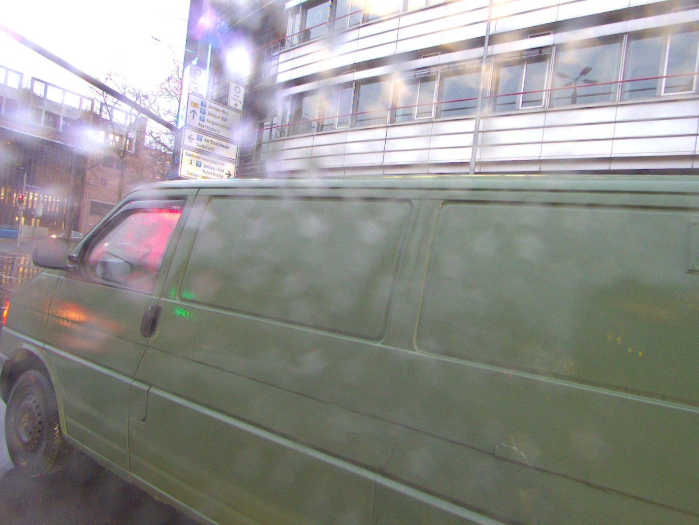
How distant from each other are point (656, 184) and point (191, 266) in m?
1.86

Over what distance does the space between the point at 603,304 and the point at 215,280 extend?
154cm

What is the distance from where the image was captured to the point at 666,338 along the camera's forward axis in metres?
1.15

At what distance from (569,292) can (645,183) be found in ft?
1.39

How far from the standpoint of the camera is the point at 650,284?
110 cm

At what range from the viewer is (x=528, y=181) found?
1.38 metres

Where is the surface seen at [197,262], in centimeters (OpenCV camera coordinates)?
(-73, 0, 206)

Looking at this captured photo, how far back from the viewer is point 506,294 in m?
1.22

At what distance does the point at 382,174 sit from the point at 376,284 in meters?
0.45

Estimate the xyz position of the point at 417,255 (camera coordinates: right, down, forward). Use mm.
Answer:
(245, -23, 1540)

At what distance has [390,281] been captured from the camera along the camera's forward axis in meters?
1.41

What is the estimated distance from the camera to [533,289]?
1198 mm

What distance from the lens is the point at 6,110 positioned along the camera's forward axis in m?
58.6

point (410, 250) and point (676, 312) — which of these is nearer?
point (676, 312)

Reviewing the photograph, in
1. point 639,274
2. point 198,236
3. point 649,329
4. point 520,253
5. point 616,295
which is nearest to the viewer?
point 649,329

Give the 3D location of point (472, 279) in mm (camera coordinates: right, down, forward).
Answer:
(365, 49, 1280)

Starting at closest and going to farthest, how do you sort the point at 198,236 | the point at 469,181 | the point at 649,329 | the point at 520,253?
the point at 649,329 < the point at 520,253 < the point at 469,181 < the point at 198,236

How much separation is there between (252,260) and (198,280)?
1.18 feet

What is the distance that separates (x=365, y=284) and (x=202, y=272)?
93 cm

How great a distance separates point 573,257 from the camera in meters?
1.19

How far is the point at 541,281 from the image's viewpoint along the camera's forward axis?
3.91 ft

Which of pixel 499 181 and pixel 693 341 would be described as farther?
pixel 499 181
